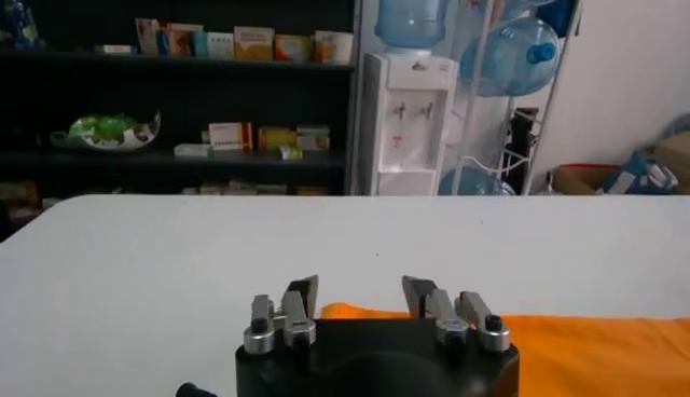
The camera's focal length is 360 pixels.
Distance of the surface at (122, 202) from the lens? The camera is 0.39 m from the surface at (122, 202).
Tell me the distance from the viewpoint to the surface at (610, 268). 0.32 m from the camera.
How far away from the viewer does the surface at (330, 63) sit? Maybe 1.33 m.
Taking 2 m as the threshold, is the surface at (264, 110) beyond it from the camera? No
